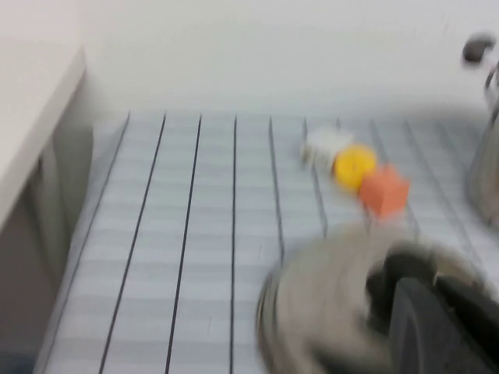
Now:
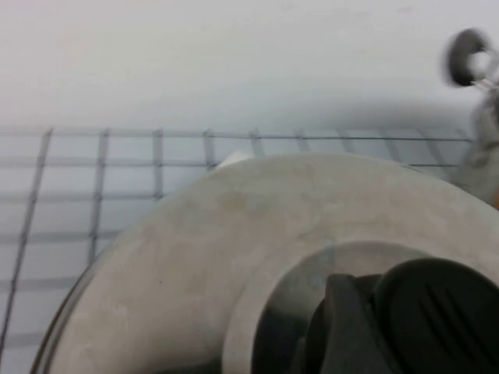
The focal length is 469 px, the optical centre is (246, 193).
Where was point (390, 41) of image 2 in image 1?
[454, 48]
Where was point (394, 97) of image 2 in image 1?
[459, 92]
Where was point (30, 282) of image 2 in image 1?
[205, 183]
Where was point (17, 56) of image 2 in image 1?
[199, 55]
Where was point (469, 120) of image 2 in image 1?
out of view
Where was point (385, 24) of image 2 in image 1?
[450, 35]
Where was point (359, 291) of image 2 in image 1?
on the gripper
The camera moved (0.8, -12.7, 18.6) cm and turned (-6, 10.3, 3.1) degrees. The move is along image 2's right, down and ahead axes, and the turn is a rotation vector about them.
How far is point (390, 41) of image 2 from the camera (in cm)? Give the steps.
Match in image 1: (454, 48)
Lens distortion: small
Without the rotation = (454, 48) rotated by (6, -10.3, -3.1) degrees = (356, -6)
Disparity in y = -6 - 41 = -47 px
Pixels from centre = -6 - 193 = -199 px
Depth = (focal length · move down - pixels from centre · move ahead) / disparity = (469 · (-12.7) - (-199) · 18.6) / (-47) = (-5956.3 - (-3701.4)) / (-47) = -2254.9 / (-47) = 48.0 cm
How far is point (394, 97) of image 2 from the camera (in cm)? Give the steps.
Match in image 1: (459, 92)
Lens distortion: small
Without the rotation = (459, 92) rotated by (6, -10.3, -3.1) degrees = (362, 38)
Disparity in y = 38 - 97 = -59 px
Pixels from centre = 38 - 193 = -155 px
Depth = (focal length · move down - pixels from centre · move ahead) / disparity = (469 · (-12.7) - (-155) · 18.6) / (-59) = (-5956.3 - (-2883)) / (-59) = -3073.3 / (-59) = 52.1 cm
